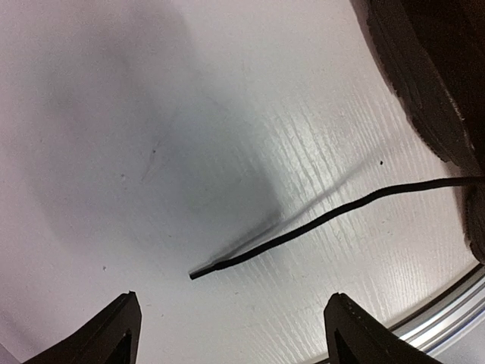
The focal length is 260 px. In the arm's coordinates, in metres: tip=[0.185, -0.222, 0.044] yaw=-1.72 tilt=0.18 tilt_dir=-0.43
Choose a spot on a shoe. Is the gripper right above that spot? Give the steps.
Shoe: pixel (428, 41)
Going straight down, the gripper lands at: (232, 246)
Error right in the picture ≈ 0.083 m
Error up in the picture ≈ 0.111 m
Picture right, in the arm's axes = (cos(yaw), sin(yaw)) = (cos(-1.72), sin(-1.72)) = (-0.149, -0.989)
Picture up, in the arm's axes = (-sin(yaw), cos(yaw)) = (0.989, -0.149)
Move = error right · picture right + error up · picture up = 0.083 · (-0.149, -0.989) + 0.111 · (0.989, -0.149) = (0.097, -0.099) m
Target = tip + move = (0.185, -0.222) + (0.097, -0.099) = (0.282, -0.321) m
Length of the move = √(0.097² + (-0.099)²) = 0.139 m
Lined up (within 0.02 m)? 0.139 ≥ 0.02, so no
